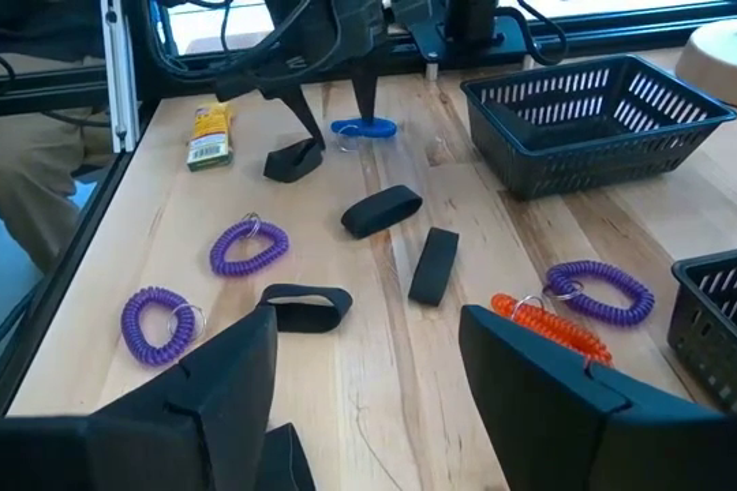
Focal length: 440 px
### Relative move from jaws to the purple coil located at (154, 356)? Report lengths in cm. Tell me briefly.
11.4 cm left, 9.3 cm down and 11.8 cm forward to reach the purple coil located at (154, 356).

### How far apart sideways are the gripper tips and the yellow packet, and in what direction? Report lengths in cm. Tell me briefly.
From here, 12.1 cm left.

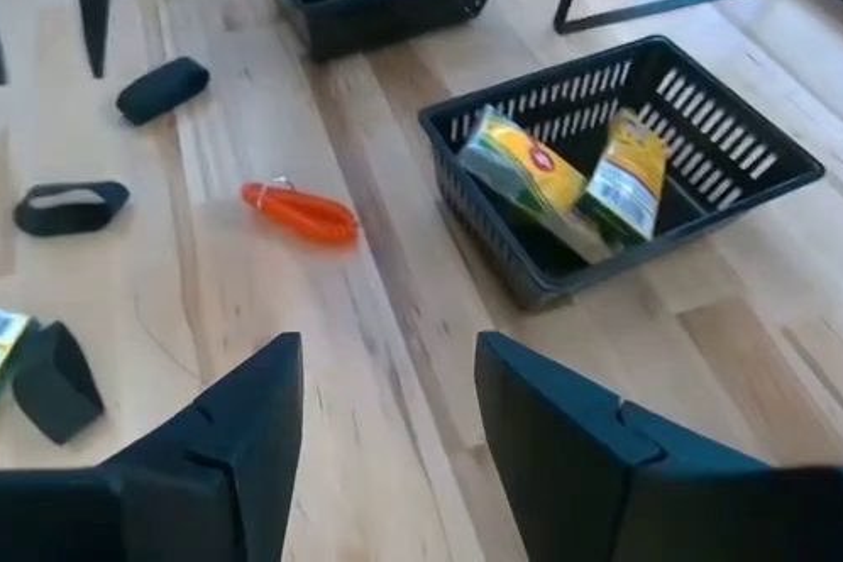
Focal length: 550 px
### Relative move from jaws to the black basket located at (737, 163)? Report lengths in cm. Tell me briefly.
18.8 cm right, 0.2 cm up and 18.3 cm forward to reach the black basket located at (737, 163).

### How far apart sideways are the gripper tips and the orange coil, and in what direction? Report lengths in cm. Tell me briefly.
From here, 3.2 cm left.

